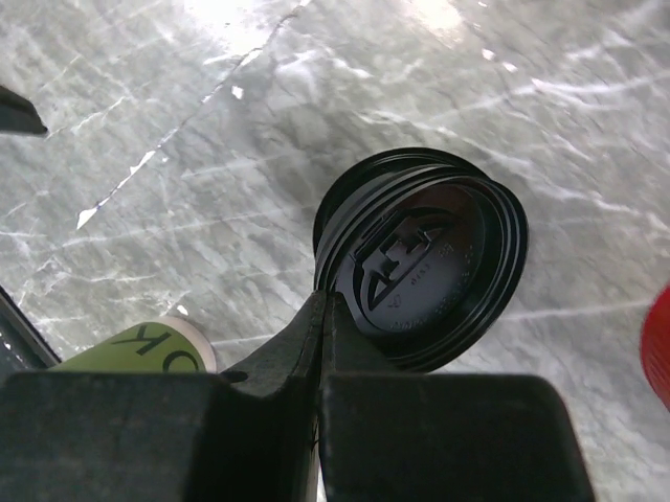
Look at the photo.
**Question:** How much farther from the camera is the spot at <465, 358> than the spot at <532, 29> (metres)?
**Answer:** 0.056

**Question:** What's the distance to the spot at <61, 129> from the camera position (metres)?
**Answer:** 0.250

**Question:** In this picture, how far from the camera is the spot at <64, 331> (metres)?
**Answer:** 0.309

**Question:** how far the spot at <61, 129> from the spot at <532, 29>
Report lengths in metres.
**Answer:** 0.264

**Question:** is the camera less than 0.1m away from the spot at <41, 76>
**Answer:** No.

**Question:** What's the straight distance from the spot at <465, 358> over to the spot at <280, 194> (metres)?
**Answer:** 0.134

